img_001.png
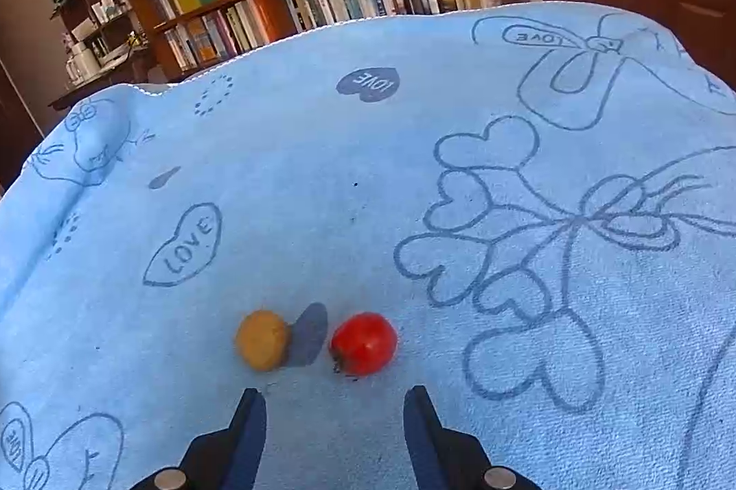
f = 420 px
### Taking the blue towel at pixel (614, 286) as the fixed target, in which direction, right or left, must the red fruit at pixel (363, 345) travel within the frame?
right

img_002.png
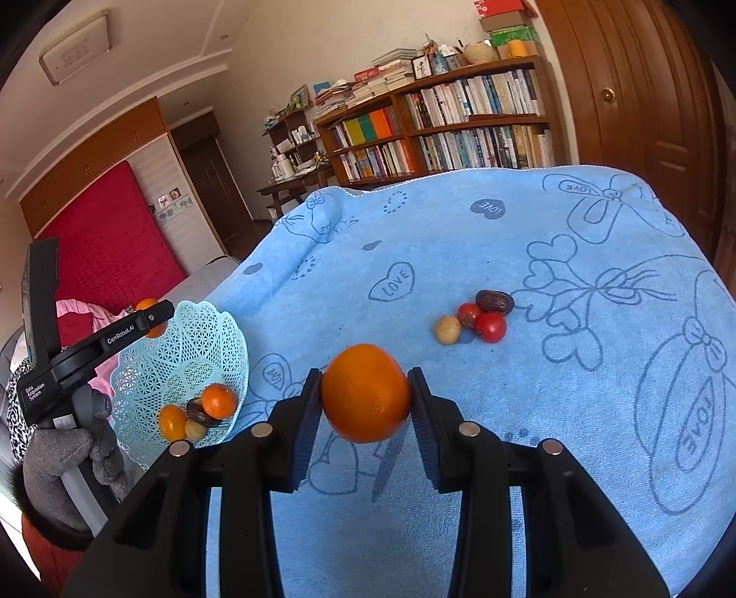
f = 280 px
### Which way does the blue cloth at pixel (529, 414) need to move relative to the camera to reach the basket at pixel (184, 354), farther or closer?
farther

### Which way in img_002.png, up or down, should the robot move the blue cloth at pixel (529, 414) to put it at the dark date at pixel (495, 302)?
up

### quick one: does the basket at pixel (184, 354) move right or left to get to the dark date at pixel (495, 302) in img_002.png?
right

